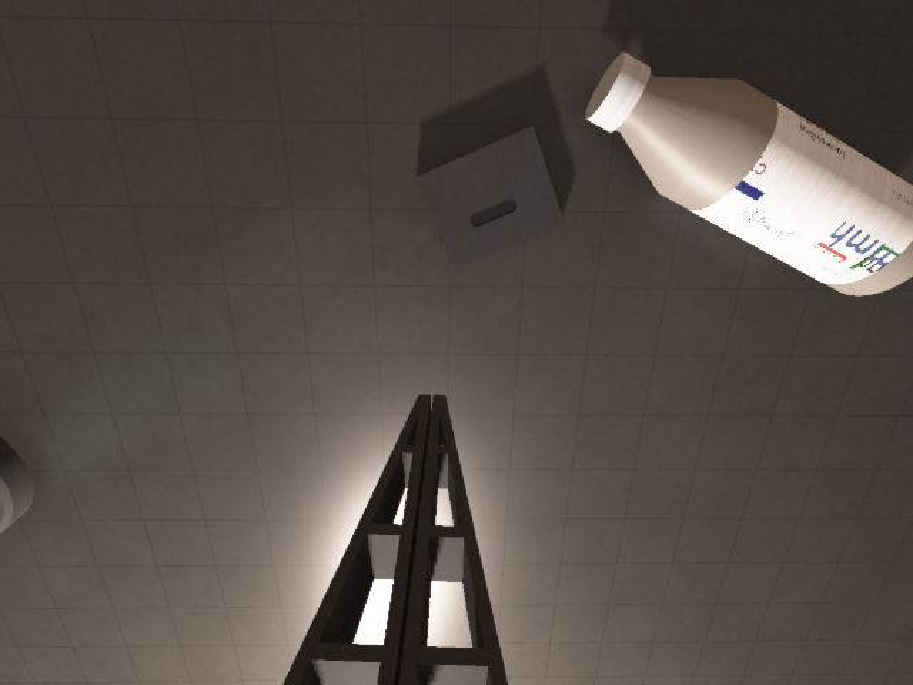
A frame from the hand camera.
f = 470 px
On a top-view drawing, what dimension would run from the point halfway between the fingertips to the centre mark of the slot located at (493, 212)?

About 2.1 in

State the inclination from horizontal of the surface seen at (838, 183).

About 13 deg

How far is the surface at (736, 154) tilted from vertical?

About 82 deg

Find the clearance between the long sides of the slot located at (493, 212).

About 0.3 in

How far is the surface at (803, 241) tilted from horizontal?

About 44 deg

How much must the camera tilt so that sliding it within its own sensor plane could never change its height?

About 22 deg

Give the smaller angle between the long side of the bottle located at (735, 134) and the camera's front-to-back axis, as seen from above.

About 62 deg

